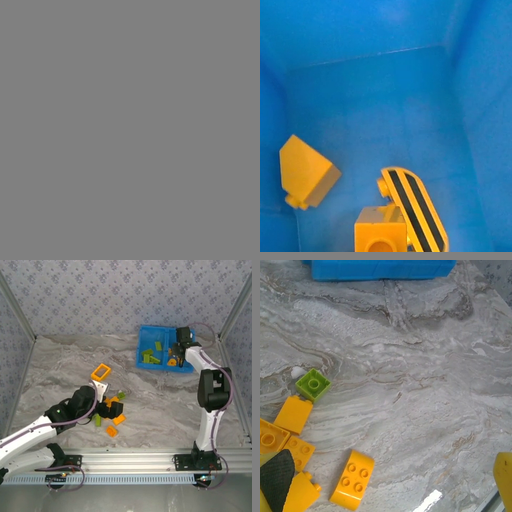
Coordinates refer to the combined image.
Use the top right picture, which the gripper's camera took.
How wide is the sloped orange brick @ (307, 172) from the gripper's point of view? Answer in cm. It measures about 3.8 centimetres.
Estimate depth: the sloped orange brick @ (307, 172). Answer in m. Depth: 0.164 metres.
